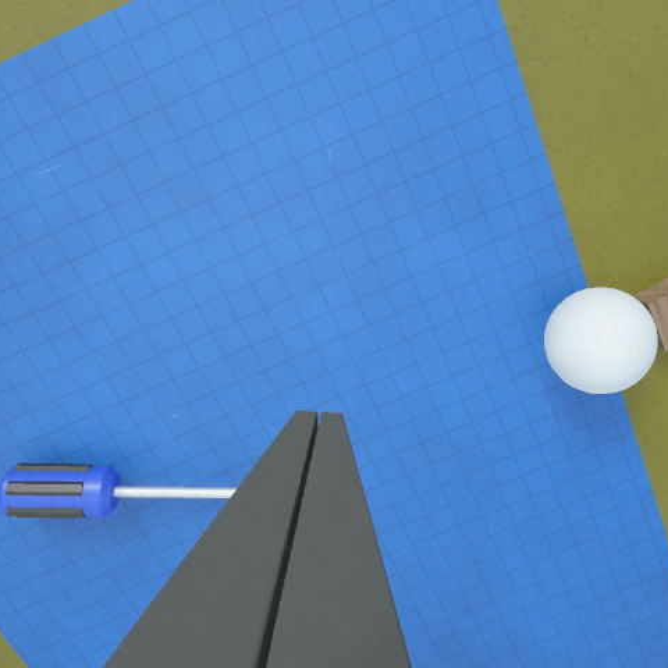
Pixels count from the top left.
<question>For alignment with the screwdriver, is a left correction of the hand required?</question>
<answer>yes</answer>
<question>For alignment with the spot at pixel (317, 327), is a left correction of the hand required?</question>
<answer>yes</answer>
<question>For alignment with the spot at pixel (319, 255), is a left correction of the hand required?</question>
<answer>yes</answer>
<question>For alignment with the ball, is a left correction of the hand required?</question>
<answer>no</answer>
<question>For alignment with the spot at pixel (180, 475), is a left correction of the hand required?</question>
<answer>yes</answer>
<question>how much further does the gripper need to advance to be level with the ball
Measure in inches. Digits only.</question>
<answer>3.7</answer>
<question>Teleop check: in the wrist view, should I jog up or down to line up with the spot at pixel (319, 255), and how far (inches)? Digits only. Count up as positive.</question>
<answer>0.2</answer>
